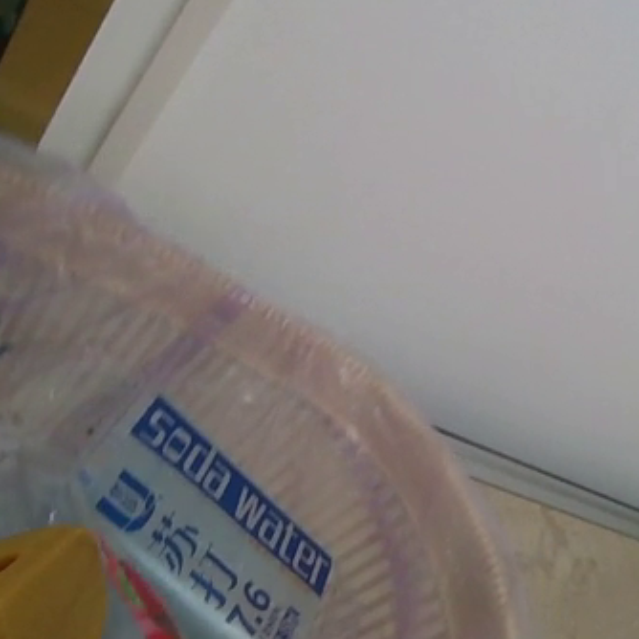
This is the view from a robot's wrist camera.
Input: Which vertical way does the arm shift, in its camera's picture, to aim straight at the bottle near column 201, row 574?
Output: Down
Input: What lateral offset separates the bottle near column 201, row 574 from the gripper's fingertips? (in centimetres) Roughly is fine.
Output: Left: 5 centimeters
Input: How far must the fingertips go to be at the bin near column 381, row 433? (in centimetres) Roughly is fine.
Output: 15 centimeters
Input: In the direction the fingers point, how far is the bottle near column 201, row 574 ahead of the jaws? (in centimetres) Roughly is fine.
Output: 7 centimeters
